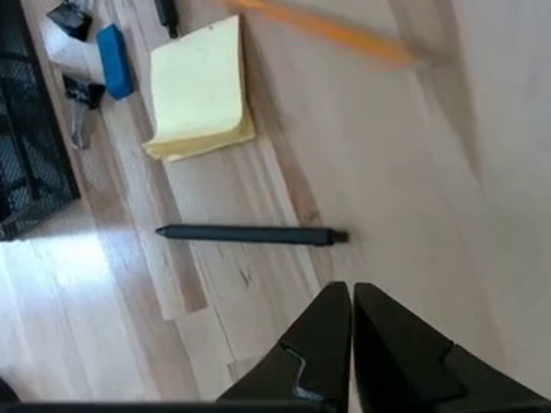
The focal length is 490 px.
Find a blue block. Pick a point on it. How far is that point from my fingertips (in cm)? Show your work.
Where the fingertips would meet: pixel (359, 308), depth ≈ 11.0 cm
Blue block: pixel (119, 78), depth ≈ 34.2 cm
Ahead = object depth − fingertip depth = 34.2 − 11.0 = 23.2 cm
Right of the fingertips ≈ -14.8 cm
Down from the fingertips ≈ -12.1 cm
Total distance = √(ahead² + right² + down²) = √(23.2² + (-14.8)² + (-12.1)²) = 30.1 cm
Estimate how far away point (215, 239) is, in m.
0.316
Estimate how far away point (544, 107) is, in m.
0.219
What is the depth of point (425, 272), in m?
0.252
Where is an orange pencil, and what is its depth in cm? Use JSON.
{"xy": [352, 38], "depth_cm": 26.2}
